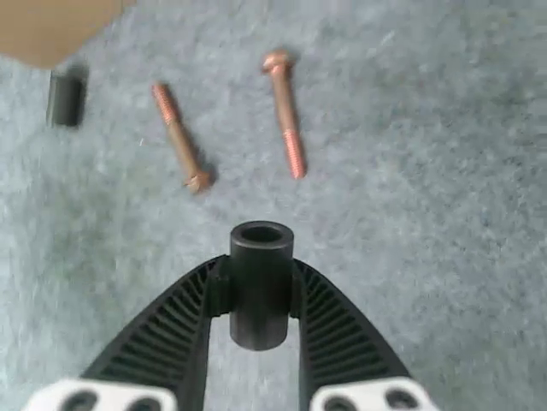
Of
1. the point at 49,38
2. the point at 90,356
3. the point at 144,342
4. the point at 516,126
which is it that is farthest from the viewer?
the point at 90,356

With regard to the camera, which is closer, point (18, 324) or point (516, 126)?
point (516, 126)

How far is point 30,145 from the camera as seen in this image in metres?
0.278

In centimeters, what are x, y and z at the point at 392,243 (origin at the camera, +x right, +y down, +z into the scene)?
(6.8, 2.3, 23.5)

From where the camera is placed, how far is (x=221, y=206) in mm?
254

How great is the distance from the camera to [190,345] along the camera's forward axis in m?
0.089

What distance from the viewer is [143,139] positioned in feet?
0.856

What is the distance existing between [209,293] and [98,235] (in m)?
0.196

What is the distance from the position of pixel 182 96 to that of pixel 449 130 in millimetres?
168

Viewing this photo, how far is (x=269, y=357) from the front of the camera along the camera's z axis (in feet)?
0.831

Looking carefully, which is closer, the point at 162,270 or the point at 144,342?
the point at 144,342

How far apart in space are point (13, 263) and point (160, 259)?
0.119 meters

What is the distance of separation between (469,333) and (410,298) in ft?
0.126

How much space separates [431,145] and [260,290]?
161 mm

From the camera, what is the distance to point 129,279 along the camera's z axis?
0.269 meters

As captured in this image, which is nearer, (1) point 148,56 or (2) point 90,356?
(1) point 148,56

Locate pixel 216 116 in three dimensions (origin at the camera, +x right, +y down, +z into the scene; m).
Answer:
(-0.042, -0.058, 0.250)

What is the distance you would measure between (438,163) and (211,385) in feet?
0.673

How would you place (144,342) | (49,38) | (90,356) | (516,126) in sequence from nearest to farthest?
1. (144,342)
2. (516,126)
3. (49,38)
4. (90,356)

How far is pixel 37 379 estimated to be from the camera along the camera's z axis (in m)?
0.288

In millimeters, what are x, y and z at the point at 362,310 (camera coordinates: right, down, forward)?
(50, 65, 240)

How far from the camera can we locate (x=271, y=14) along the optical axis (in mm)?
239

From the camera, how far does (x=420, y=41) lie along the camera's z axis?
224 millimetres
